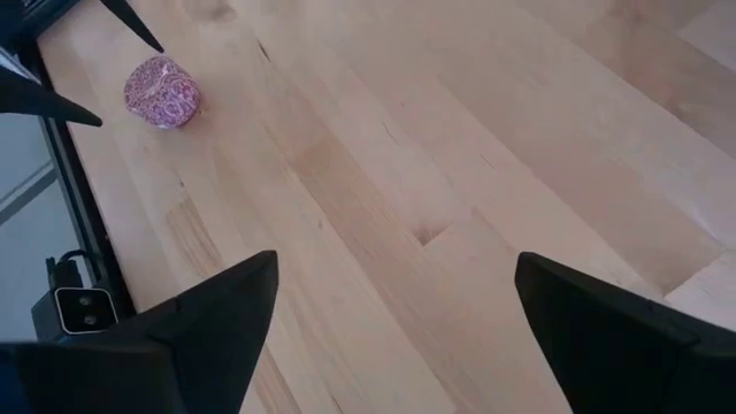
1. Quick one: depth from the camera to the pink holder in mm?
About 338 mm from the camera.
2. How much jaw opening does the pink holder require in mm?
69 mm wide.
